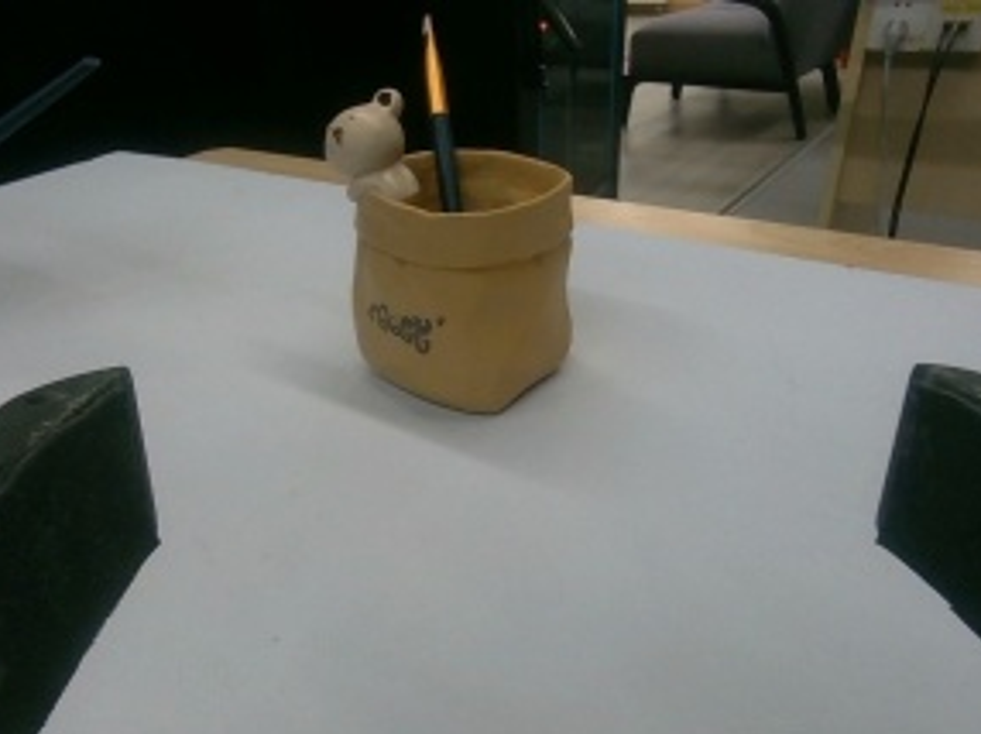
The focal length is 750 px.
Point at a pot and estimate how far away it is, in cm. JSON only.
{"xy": [464, 300], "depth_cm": 25.0}
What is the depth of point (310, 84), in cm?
152.0
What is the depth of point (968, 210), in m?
1.330
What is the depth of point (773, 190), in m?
2.578
